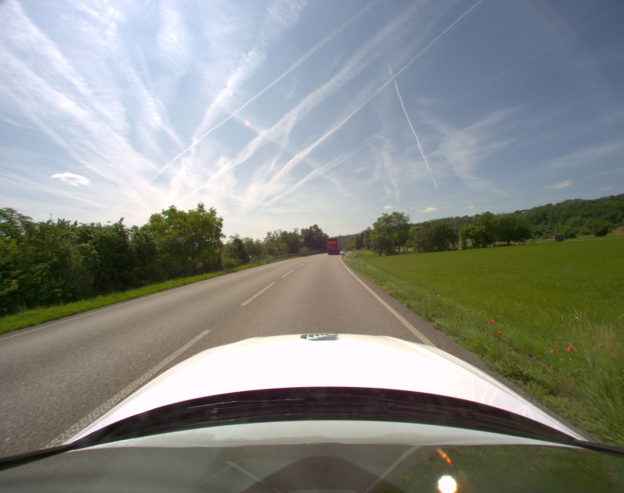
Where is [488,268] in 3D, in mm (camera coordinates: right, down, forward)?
(14167, 1928, 19218)

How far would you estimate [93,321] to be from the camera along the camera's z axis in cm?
522

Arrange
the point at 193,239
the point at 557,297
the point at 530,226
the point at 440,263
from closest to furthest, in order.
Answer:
the point at 557,297 → the point at 193,239 → the point at 440,263 → the point at 530,226

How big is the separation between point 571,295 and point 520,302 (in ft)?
6.99

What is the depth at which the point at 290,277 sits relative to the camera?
11.8m

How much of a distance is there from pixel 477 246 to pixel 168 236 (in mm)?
75382

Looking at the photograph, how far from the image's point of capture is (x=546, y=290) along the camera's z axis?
10714 mm

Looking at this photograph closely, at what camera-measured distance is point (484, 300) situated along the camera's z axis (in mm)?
10315

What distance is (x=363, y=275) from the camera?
1248cm

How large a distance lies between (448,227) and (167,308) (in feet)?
241

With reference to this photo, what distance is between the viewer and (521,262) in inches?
852

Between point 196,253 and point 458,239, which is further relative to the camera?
point 458,239

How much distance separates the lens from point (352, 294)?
7326mm

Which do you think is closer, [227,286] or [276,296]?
[276,296]

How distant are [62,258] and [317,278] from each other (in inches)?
393

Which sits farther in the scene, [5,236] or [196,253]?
[196,253]

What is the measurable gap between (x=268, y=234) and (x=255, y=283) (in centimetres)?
4874

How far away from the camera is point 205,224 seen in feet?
58.6

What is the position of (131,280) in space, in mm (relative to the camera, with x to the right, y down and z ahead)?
(-9027, 1703, 11379)

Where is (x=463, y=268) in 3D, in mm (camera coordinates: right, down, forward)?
(13133, 2034, 20799)

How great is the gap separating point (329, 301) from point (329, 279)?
4590 millimetres

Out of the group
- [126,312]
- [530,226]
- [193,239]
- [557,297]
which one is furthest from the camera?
[530,226]

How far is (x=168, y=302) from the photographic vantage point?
23.2 ft
